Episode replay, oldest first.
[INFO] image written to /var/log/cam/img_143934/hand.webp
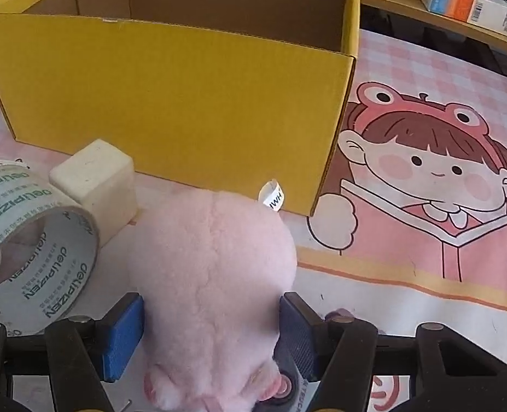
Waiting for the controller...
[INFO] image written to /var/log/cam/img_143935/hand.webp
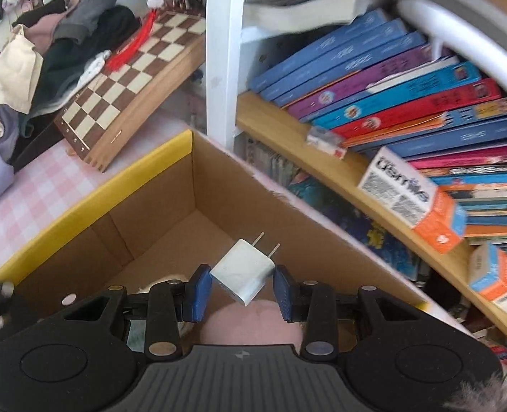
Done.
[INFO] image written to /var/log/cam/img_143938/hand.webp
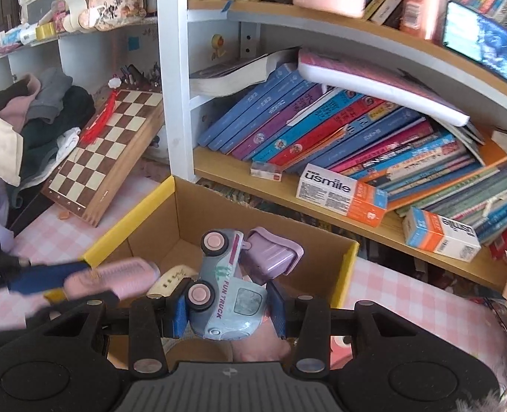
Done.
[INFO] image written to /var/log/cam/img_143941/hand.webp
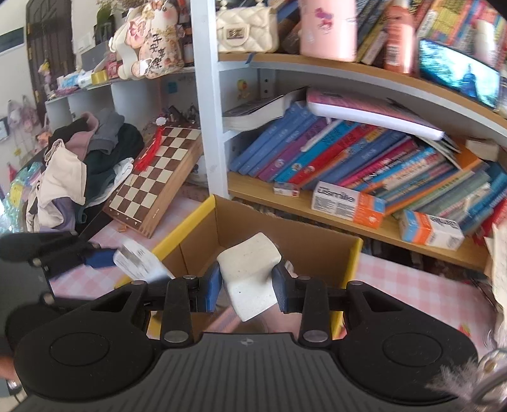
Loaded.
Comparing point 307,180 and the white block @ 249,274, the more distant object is point 307,180.
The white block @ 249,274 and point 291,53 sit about 0.394 meters from each other.
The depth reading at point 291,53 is 0.359 meters.
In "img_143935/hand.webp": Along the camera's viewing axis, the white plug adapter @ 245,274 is 0.134 meters out.
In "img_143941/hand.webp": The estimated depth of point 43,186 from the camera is 0.362 meters.
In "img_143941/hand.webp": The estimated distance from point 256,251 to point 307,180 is 0.368 meters.
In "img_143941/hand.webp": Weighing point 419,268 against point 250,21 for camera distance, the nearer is point 250,21.
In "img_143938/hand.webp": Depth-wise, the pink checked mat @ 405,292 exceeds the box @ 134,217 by 0.085 meters.
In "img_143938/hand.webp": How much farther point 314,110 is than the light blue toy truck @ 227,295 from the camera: 0.295 meters.
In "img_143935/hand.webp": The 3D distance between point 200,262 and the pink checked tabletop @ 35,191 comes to 0.281 meters.
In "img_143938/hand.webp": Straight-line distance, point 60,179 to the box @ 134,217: 0.259 meters.
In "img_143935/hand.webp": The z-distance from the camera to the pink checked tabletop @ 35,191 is 0.300 meters.
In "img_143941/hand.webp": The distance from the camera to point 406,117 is 0.293 meters.
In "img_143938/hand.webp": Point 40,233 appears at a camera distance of 0.386 meters.
